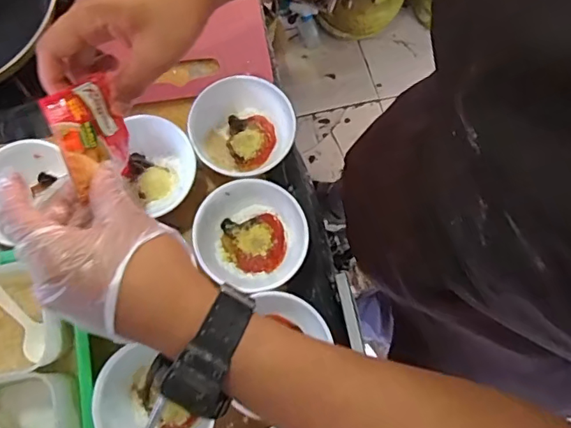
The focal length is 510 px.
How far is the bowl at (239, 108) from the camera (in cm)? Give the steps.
Edges: (187, 126), (296, 126)
Actual size ≈ 10.1 cm
Size in the image = 296 - 187 = 109 px
Distance from the camera = focal length · actual size / size in the image = 510 · 10.1 / 109 = 47.3 cm
